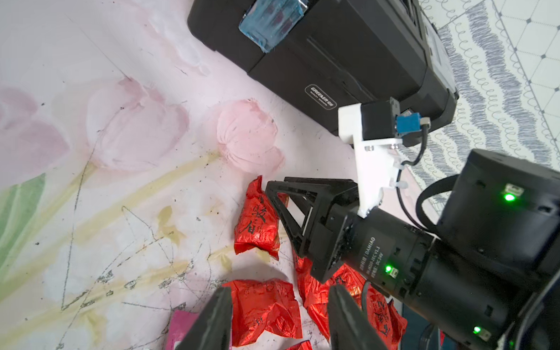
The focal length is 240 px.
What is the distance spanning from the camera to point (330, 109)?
387mm

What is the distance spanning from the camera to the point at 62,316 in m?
0.180

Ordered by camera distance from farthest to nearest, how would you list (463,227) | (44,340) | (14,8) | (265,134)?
1. (265,134)
2. (14,8)
3. (44,340)
4. (463,227)

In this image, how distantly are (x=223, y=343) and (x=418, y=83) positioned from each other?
35.6cm

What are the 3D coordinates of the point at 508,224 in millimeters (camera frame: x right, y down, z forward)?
(124, 25, 131)

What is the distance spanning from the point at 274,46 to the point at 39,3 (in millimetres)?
231

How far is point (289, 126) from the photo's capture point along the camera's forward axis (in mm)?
385

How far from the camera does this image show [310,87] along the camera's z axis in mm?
348

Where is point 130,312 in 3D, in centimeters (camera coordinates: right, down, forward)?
(-12.5, 10.7, 20.5)

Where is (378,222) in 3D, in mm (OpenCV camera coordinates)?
(80, 35, 196)

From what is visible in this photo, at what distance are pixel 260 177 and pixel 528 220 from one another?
22.8 centimetres

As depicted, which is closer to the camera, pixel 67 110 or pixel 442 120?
pixel 67 110

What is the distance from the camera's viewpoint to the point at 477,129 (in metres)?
0.536

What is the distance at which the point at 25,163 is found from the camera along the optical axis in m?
0.186

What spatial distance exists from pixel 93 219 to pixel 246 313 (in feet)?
0.514

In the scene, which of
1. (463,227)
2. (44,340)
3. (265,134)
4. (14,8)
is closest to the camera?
(463,227)

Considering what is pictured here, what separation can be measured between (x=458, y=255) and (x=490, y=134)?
0.525 metres

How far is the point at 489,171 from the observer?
0.136 meters

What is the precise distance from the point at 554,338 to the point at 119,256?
0.293 metres

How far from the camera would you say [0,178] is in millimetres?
177

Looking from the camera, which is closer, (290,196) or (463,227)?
(463,227)

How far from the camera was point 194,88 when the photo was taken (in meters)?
0.294

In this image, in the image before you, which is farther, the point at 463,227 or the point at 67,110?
the point at 67,110
